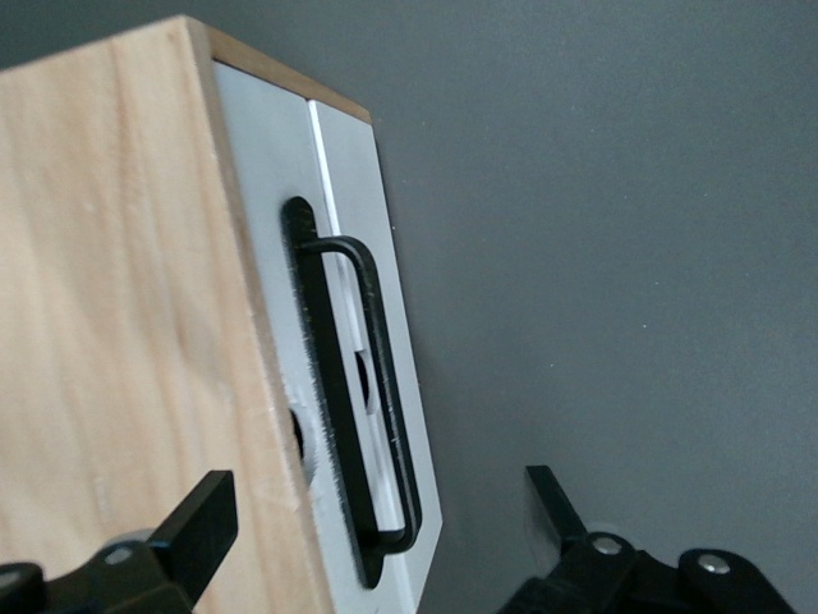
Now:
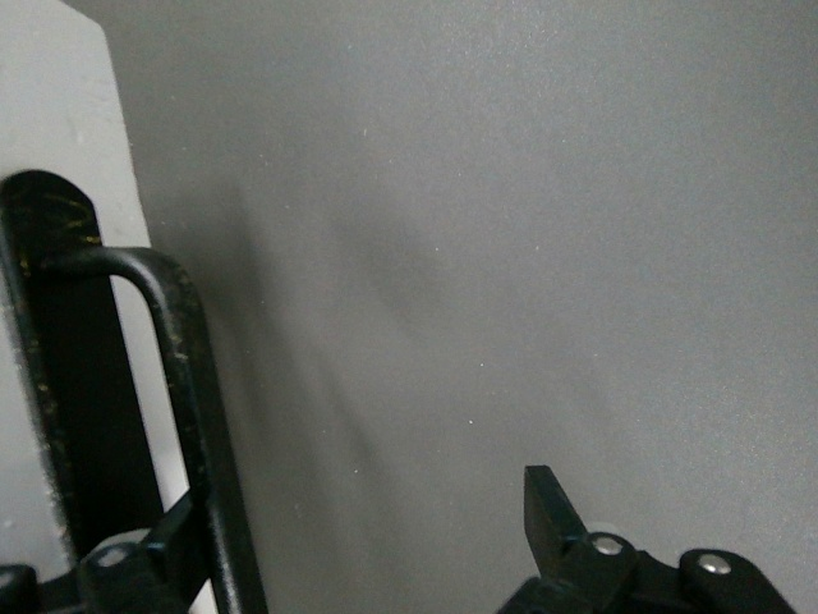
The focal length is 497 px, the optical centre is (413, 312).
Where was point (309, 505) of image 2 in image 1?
[514, 393]
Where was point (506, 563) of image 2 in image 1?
[667, 431]
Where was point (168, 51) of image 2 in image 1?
[415, 47]
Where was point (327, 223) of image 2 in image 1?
[540, 179]
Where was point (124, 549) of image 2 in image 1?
on the gripper
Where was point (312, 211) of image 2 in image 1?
[528, 170]
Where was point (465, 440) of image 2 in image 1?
[641, 341]
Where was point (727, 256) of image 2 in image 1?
out of view
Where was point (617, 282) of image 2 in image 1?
[771, 219]
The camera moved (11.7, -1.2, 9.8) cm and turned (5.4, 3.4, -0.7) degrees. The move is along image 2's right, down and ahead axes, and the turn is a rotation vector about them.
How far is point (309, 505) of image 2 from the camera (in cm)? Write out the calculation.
Match in image 1: (514, 393)
Lens distortion: small
With the camera's turn undone = (514, 393) rotated by (-5.4, -3.4, 0.7) degrees = (484, 442)
Disparity in x = 484 - 309 = 175 px
Pixels from centre = 484 - 413 = 71 px
Depth = (focal length · move right - pixels from centre · move ahead) / disparity = (497 · 11.7 - 71 · 9.8) / 175 = (5814.9 - 695.8) / 175 = 5119.1 / 175 = 29.3 cm
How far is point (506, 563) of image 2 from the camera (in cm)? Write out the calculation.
Match in image 1: (667, 431)
Lens distortion: small
With the camera's turn undone = (667, 431) rotated by (-5.4, -3.4, 0.7) degrees = (635, 481)
Disparity in x = 635 - 506 = 129 px
Pixels from centre = 635 - 413 = 222 px
Depth = (focal length · move right - pixels from centre · move ahead) / disparity = (497 · 11.7 - 222 · 9.8) / 129 = (5814.9 - 2175.6) / 129 = 3639.3 / 129 = 28.2 cm
